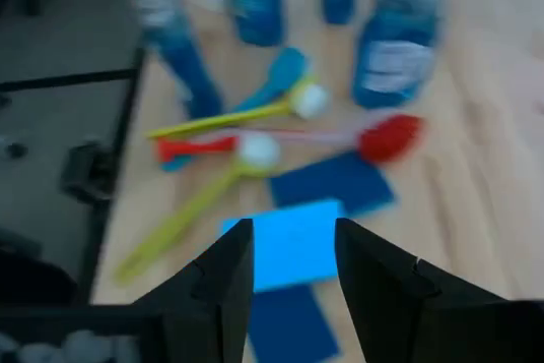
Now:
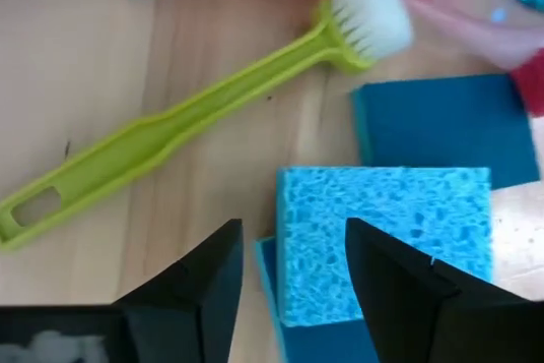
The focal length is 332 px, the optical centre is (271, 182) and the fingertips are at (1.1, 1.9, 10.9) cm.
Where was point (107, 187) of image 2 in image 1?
[156, 249]
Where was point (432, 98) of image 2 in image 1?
[309, 175]
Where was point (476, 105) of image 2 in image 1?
[336, 171]
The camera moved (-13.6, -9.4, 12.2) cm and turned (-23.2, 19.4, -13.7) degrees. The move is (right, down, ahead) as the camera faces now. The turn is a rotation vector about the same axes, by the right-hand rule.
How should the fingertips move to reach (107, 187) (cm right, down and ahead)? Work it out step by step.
In image 1: (156, 249)
Lens distortion: small
With the camera's turn undone = (156, 249) rotated by (23.2, -19.4, 13.7) degrees = (4, 60)
Parallax in y = 60 - 187 = -127 px
Pixels from centre = 60 - 182 = -122 px
Depth = (focal length · move down - pixels from centre · move ahead) / parallax = (332 · (-9.4) - (-122) · 12.2) / (-127) = (-3120.8 - (-1488.4)) / (-127) = -1632.4 / (-127) = 12.9 cm
Right of the camera = (x - centre x) · depth / focal length = (107 - 271) · 12.9 / 332 = -6.4 cm
Down from the camera = (y - centre y) · depth / focal length = (187 - 182) · 12.9 / 332 = 0.2 cm
Offset = (right, down, depth) - fingertips = (-6.4, 0.2, 12.9) - (1.1, 1.9, 10.9) = (-7.5, -1.7, 2.0) cm
Would closing now pinch that exact spot? no
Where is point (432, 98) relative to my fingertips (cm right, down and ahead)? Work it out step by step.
In image 1: (309, 175)
Lens distortion: small
With the camera's turn undone = (309, 175) rotated by (23.2, -19.4, 13.7) degrees = (211, 26)
Parallax in x = 211 - 432 = -221 px
Pixels from centre = 211 - 271 = -60 px
Depth = (focal length · move right - pixels from centre · move ahead) / parallax = (332 · (-13.6) - (-60) · 12.2) / (-221) = (-4515.2 - (-732)) / (-221) = -3783.2 / (-221) = 17.1 cm
Right of the camera = (x - centre x) · depth / focal length = (432 - 271) · 17.1 / 332 = 8.3 cm
Down from the camera = (y - centre y) · depth / focal length = (98 - 182) · 17.1 / 332 = -4.3 cm
Offset = (right, down, depth) - fingertips = (8.3, -4.3, 17.1) - (1.1, 1.9, 10.9) = (7.2, -6.2, 6.2) cm
Would closing now pinch that exact spot? no
